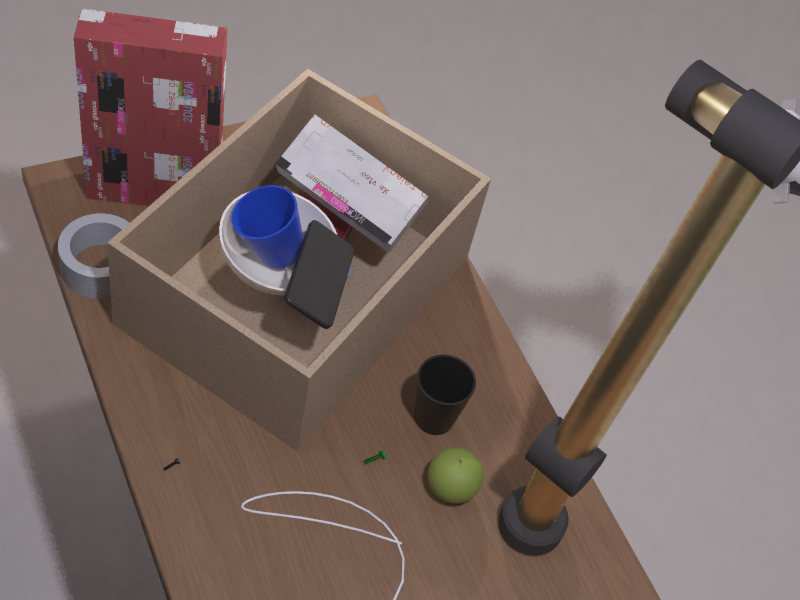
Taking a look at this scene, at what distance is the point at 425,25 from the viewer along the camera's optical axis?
311.4 cm

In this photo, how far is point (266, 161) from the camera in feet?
5.763

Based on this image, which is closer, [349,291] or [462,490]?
[462,490]

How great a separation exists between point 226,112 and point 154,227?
52.02 inches

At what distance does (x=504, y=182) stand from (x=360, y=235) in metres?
1.110

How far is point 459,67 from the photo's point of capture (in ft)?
9.985

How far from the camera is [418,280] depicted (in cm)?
162.2

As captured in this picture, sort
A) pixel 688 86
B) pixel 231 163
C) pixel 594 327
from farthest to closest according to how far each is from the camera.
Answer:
1. pixel 594 327
2. pixel 231 163
3. pixel 688 86

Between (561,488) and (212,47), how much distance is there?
0.672 metres

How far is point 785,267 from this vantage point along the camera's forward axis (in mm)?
2815

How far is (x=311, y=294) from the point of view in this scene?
154.6cm

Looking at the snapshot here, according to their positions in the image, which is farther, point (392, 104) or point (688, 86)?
point (392, 104)

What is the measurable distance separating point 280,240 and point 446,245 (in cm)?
22.2

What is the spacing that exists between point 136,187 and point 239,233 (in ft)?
0.792

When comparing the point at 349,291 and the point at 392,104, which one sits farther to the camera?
the point at 392,104

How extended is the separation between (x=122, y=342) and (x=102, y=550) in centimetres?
70.1

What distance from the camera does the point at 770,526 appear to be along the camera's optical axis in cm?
241.8

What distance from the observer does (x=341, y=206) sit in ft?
5.426

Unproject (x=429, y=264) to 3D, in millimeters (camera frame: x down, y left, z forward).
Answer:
(-46, -38, 1625)

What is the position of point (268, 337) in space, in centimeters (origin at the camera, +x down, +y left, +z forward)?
(4.9, 17.3, 166.1)

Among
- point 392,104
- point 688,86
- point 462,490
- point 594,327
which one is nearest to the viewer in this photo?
point 688,86

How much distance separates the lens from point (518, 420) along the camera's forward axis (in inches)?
64.78

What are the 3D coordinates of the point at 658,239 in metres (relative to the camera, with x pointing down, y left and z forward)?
(-0.134, -0.574, 2.810)
